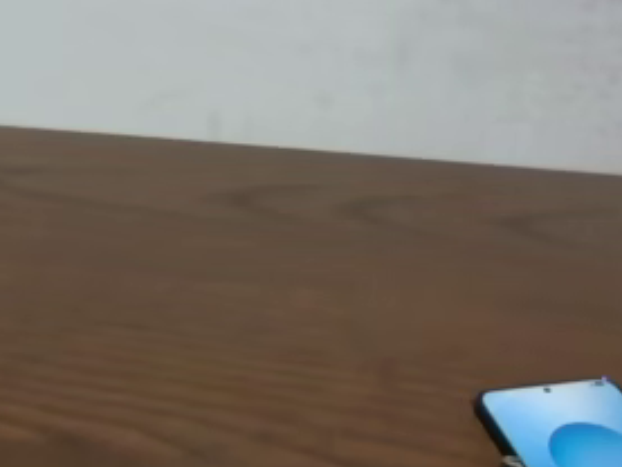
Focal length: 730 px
The picture puts the point at x=328, y=133 at a depth of 24.2 in.
Between the point at x=353, y=277 and the point at x=311, y=463, the one more in the foreground is the point at x=311, y=463.
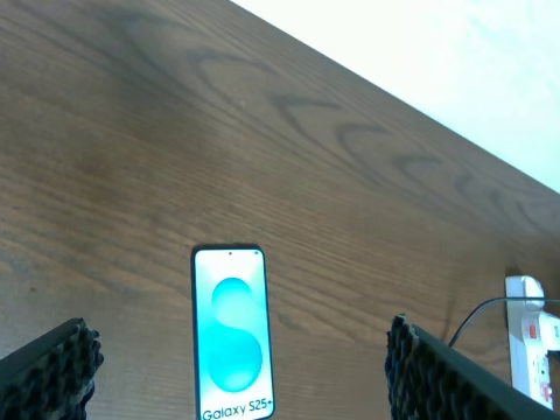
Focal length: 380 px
The picture puts the point at x=44, y=364 at a depth of 2.8 in.
Between the point at x=256, y=169 and the point at x=461, y=184, the one more in the foreground is the point at x=256, y=169.
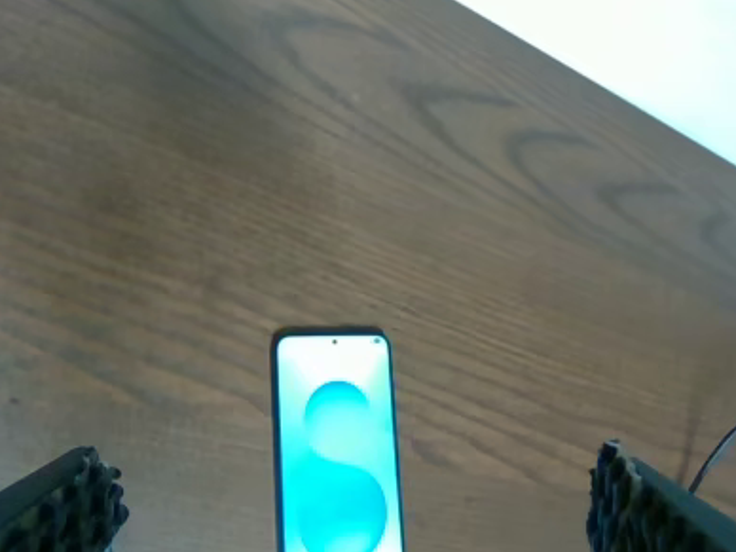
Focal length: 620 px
The picture puts the point at x=346, y=270 at a depth of 15.2 in.
Between the point at x=731, y=372 and the point at x=262, y=42, the one more in the foreground is the point at x=262, y=42.
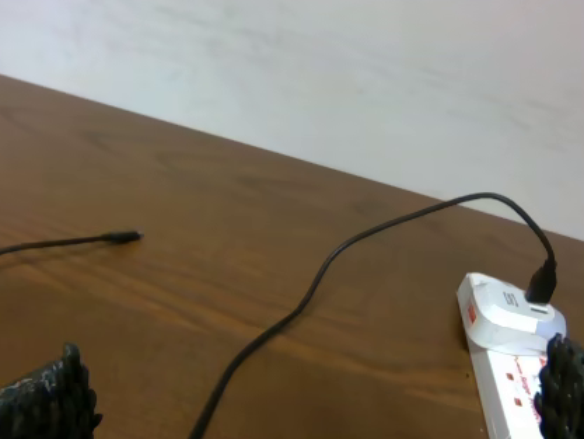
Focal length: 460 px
The picture puts the point at x=415, y=37 at a depth of 20.9 in.
Between the point at x=94, y=229 and the point at x=223, y=23, the one more in the foreground is the point at x=94, y=229.
